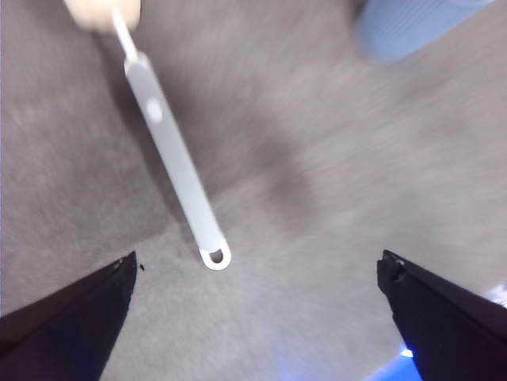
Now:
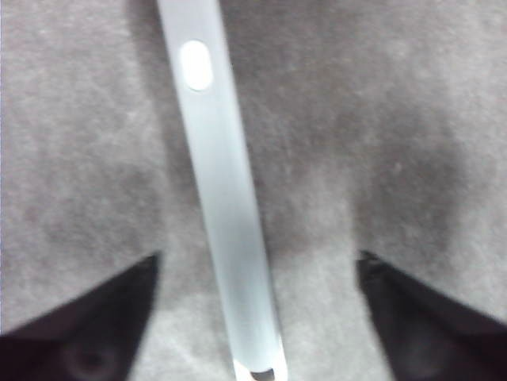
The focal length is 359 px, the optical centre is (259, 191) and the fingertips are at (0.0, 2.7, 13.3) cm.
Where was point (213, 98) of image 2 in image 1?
[164, 124]
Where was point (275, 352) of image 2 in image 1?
[221, 241]
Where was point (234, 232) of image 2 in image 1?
[183, 171]
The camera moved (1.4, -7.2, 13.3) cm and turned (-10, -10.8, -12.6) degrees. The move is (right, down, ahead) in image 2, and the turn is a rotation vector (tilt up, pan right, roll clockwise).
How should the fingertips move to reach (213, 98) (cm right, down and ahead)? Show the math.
Same point in image 1: (164, 124)
Lens distortion: small
Without the rotation = (164, 124) rotated by (10, 10.8, 12.6) degrees = (254, 47)
Disparity in y = 47 - 98 = -51 px
Pixels from centre = 47 - 191 = -144 px
Depth = (focal length × move down - pixels from centre × move ahead) / disparity = (359 × (-7.2) - (-144) × 13.3) / (-51) = (-2584.8 - (-1915.2)) / (-51) = -669.6 / (-51) = 13.1 cm
Right of the camera = (x - centre x) × depth / focal length = (213 - 259) × 13.1 / 359 = -1.7 cm
Down from the camera = (y - centre y) × depth / focal length = (98 - 191) × 13.1 / 359 = -3.4 cm
Offset = (right, down, depth) - fingertips = (-1.7, -3.4, 13.1) - (0.0, 2.7, 13.3) = (-1.7, -6.1, -0.2) cm
Between the fingers? no
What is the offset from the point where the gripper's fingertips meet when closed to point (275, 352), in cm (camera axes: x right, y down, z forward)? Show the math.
Same point in image 1: (221, 241)
Lens distortion: small
Without the rotation = (221, 241) rotated by (10, 10.8, 12.6) degrees = (286, 176)
Disparity in y = 176 - 352 = -176 px
Pixels from centre = 176 - 191 = -15 px
Depth = (focal length × move down - pixels from centre × move ahead) / disparity = (359 × (-7.2) - (-15) × 13.3) / (-176) = (-2584.8 - (-199.5)) / (-176) = -2385.3 / (-176) = 13.6 cm
Right of the camera = (x - centre x) × depth / focal length = (275 - 259) × 13.6 / 359 = 0.6 cm
Down from the camera = (y - centre y) × depth / focal length = (352 - 191) × 13.6 / 359 = 6.1 cm
Offset = (right, down, depth) - fingertips = (0.6, 6.1, 13.6) - (0.0, 2.7, 13.3) = (0.6, 3.4, 0.3) cm
Between the fingers? no
